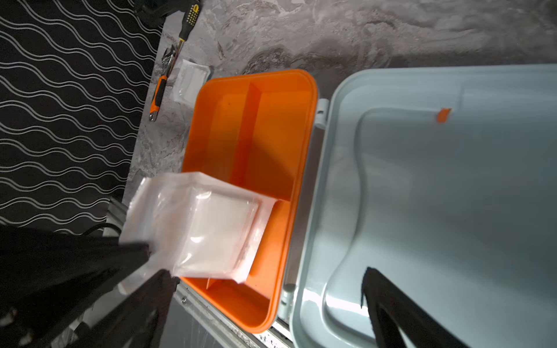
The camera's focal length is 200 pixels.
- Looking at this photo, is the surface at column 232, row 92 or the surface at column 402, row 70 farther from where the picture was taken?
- the surface at column 232, row 92
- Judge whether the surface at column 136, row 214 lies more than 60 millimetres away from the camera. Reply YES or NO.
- YES
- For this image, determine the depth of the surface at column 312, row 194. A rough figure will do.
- around 170 millimetres
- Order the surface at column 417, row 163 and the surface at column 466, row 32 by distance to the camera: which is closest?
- the surface at column 417, row 163
